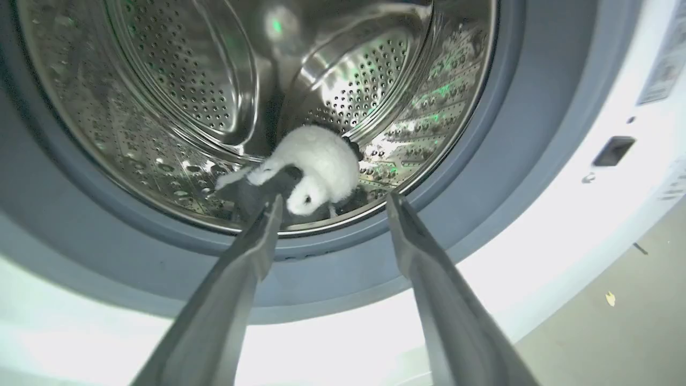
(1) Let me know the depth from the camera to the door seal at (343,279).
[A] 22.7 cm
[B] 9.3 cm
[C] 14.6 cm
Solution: [A]
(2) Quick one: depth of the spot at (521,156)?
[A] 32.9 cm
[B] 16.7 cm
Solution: [B]
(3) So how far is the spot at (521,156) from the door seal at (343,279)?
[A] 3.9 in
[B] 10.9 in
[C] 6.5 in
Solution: [C]
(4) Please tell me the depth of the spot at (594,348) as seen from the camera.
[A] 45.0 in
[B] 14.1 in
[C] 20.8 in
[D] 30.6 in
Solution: [C]
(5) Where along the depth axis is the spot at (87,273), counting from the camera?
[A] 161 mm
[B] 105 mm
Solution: [A]
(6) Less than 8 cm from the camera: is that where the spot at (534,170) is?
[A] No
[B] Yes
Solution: [A]
